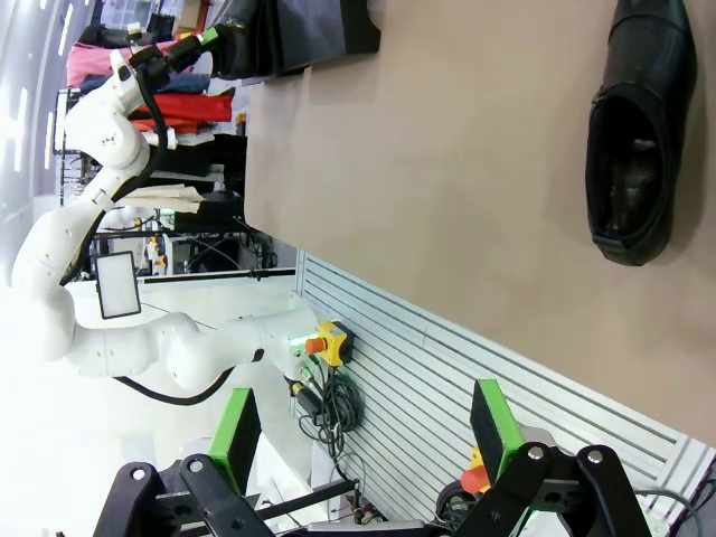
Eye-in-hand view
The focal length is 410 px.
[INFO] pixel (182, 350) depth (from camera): 828 millimetres
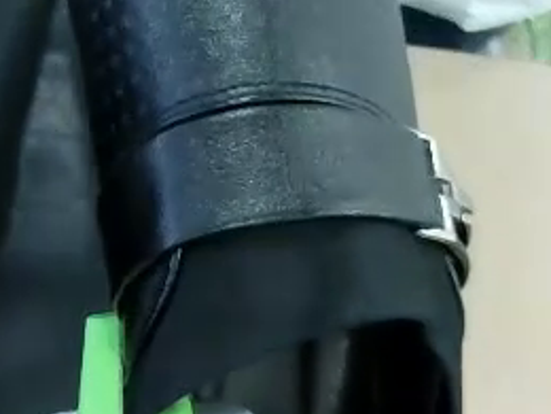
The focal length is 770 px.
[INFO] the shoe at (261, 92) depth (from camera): 123 millimetres
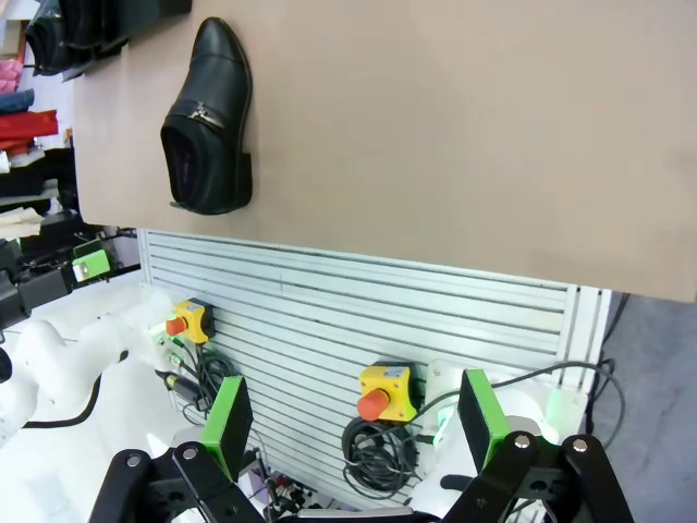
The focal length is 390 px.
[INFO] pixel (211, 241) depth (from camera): 792 millimetres
